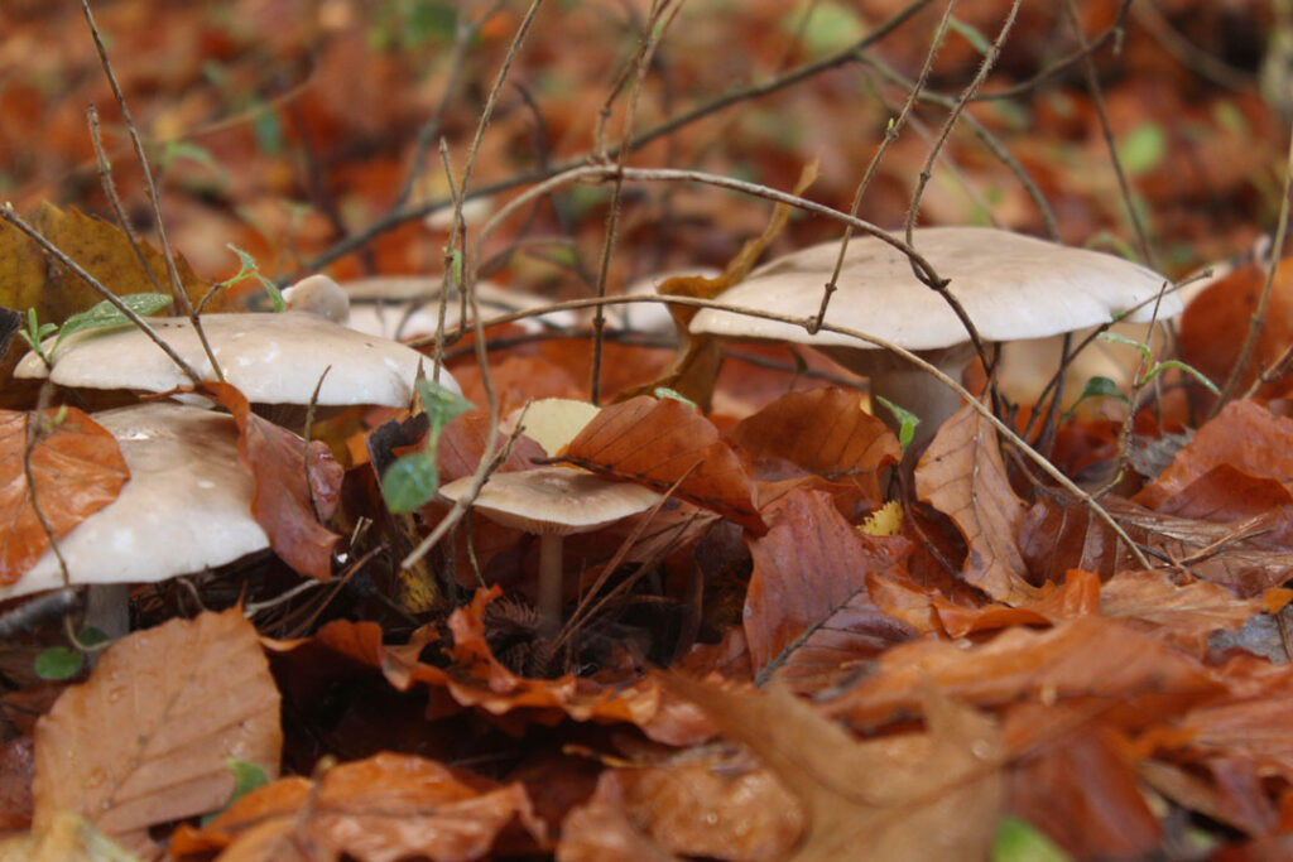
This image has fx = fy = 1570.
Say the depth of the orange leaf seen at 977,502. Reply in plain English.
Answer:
0.431 meters or so.
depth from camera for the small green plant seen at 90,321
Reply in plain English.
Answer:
Its depth is about 0.409 meters.
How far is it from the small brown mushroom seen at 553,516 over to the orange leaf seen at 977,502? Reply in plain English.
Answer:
approx 0.131 meters
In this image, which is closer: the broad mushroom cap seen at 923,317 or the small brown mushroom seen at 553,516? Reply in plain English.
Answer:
The small brown mushroom is nearer.
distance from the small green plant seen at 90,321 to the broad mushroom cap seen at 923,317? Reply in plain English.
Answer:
Straight line: 0.224 meters.
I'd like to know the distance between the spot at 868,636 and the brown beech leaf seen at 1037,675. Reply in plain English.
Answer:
roughly 0.071 meters
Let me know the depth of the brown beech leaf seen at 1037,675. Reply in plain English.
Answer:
It's roughly 0.324 meters from the lens.
